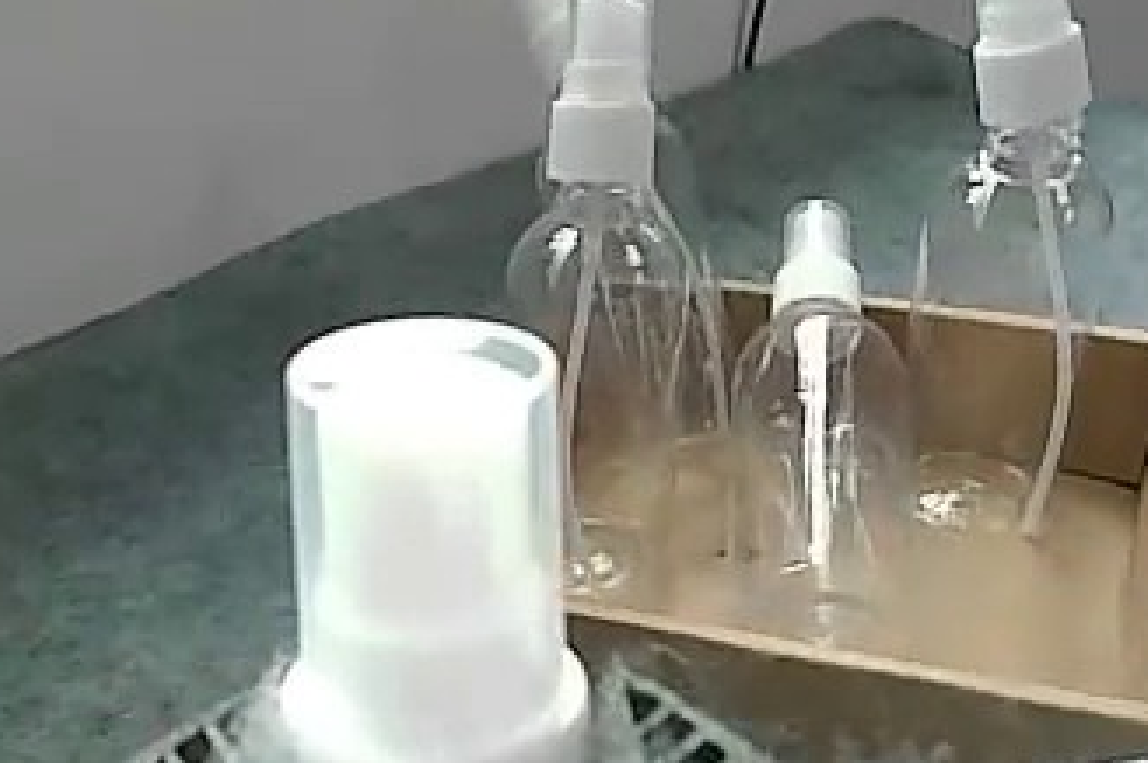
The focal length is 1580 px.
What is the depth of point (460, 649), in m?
0.106
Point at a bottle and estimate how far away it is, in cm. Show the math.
Position in the image: (824, 404)
Edge pixels: (736, 421), (908, 421)
Apparent span = 908 - 736 = 172 px
Actual span ~ 4.7 cm
Distance from the camera = focal length * actual span / apparent span = 1580 * 4.7 / 172 = 43.2 cm
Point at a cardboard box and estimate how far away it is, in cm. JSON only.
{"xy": [1034, 652], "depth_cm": 38.1}
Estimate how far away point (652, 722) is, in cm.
11.8
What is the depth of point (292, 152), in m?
0.568
